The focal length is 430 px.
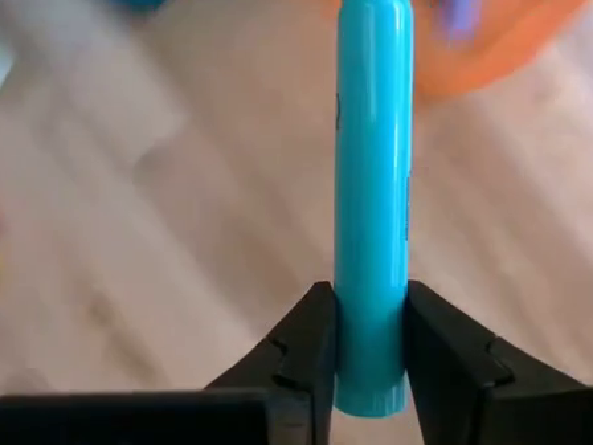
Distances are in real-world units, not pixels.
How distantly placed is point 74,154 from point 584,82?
0.270m

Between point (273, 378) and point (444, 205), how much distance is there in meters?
0.185

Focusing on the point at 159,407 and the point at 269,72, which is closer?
the point at 159,407

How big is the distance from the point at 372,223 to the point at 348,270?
1.1 centimetres

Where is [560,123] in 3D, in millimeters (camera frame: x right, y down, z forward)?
(145, -54, 224)

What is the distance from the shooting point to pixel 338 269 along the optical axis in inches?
3.70

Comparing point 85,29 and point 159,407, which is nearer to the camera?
point 159,407

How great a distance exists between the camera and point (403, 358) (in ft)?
0.306

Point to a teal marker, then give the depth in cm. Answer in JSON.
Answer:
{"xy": [372, 186], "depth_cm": 8.9}

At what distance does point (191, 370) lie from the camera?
0.223m

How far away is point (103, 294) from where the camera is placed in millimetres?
220

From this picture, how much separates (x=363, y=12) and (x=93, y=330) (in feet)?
0.657

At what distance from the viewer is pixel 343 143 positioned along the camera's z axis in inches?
3.62

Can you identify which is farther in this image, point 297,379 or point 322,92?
point 322,92

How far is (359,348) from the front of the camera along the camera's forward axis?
0.297 ft

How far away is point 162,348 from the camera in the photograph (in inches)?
8.73

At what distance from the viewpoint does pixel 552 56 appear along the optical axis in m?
0.223

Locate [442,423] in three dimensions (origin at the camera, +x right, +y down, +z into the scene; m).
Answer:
(0.026, 0.035, 0.073)
